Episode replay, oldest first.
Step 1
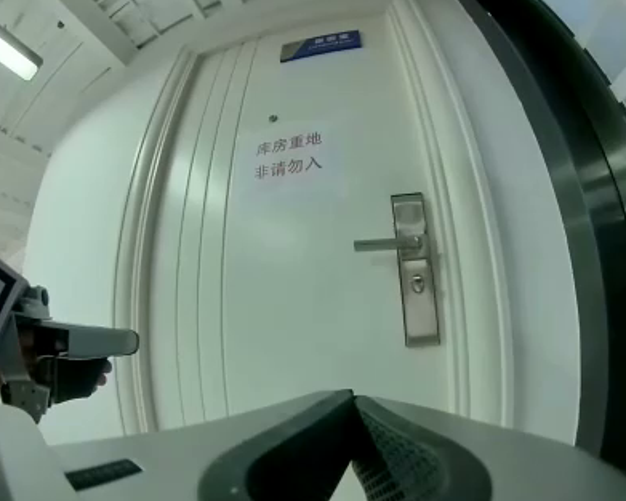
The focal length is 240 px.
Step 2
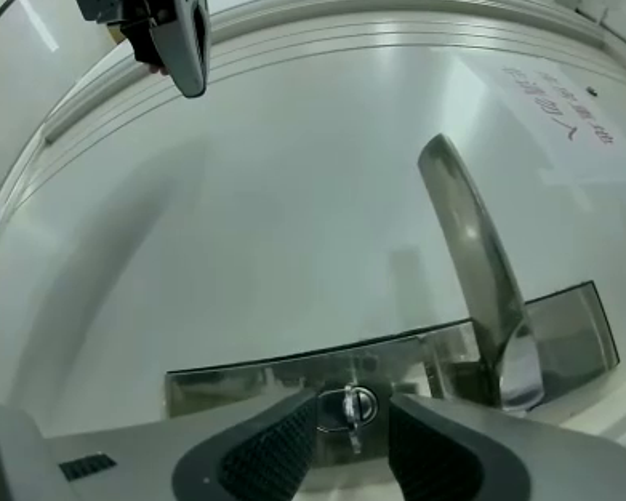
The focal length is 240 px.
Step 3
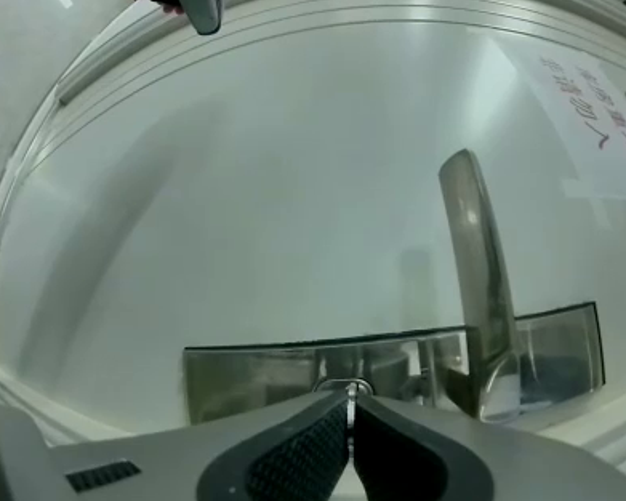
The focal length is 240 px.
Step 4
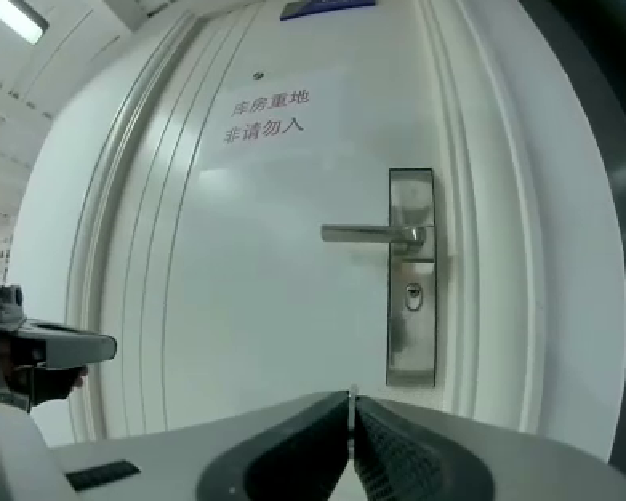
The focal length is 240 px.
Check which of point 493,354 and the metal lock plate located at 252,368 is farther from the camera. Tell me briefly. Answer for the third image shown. That's the metal lock plate located at 252,368.
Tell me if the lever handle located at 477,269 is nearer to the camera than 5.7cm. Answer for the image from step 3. no
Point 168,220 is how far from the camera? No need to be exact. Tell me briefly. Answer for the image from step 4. 52cm.
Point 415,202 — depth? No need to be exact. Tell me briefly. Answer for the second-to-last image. About 18cm from the camera.
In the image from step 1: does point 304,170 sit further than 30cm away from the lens yes
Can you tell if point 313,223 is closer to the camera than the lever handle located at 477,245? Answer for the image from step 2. no
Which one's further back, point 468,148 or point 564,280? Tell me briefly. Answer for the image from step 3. Point 468,148 is further away.
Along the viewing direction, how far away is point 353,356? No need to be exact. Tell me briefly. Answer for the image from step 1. 47cm or so.
